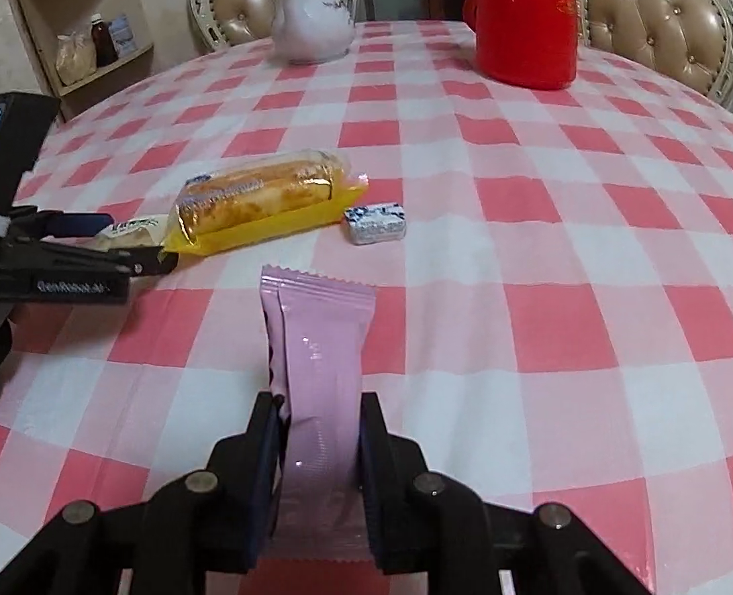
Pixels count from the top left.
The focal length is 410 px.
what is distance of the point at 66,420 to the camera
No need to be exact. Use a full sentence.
The picture puts the point at 66,420 at a depth of 17 cm.
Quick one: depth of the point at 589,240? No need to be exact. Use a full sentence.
The distance between the lens and the point at 589,240 is 24 cm.
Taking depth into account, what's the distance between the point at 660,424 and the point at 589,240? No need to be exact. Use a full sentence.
The 3D distance between the point at 660,424 and the point at 589,240 comes to 13 cm.
